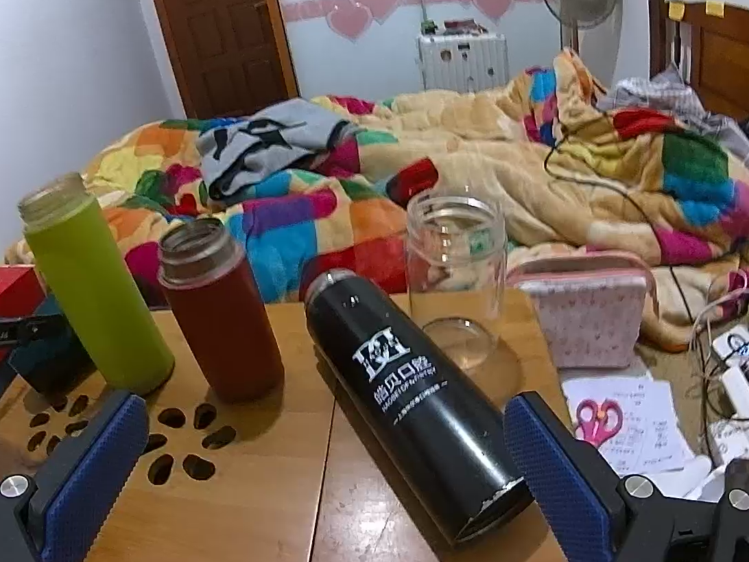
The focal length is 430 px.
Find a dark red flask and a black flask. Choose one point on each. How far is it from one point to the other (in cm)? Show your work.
Dark red flask: at (222, 317), depth ≈ 26.1 cm
Black flask: at (414, 399), depth ≈ 20.6 cm
Offset in the image plane ≈ 11.5 cm
Depth offset = 26.1 − 20.6 = 5.5 cm
Distance = √(offset in the image plane² + depth offset²) = √(11.5² + 5.5²) = 12.7 cm
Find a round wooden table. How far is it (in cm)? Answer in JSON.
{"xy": [208, 543], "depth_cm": 21.0}
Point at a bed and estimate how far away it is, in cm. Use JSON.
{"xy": [469, 166], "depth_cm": 58.7}
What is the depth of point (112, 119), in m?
2.061
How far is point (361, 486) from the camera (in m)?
0.231
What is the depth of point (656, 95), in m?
0.526
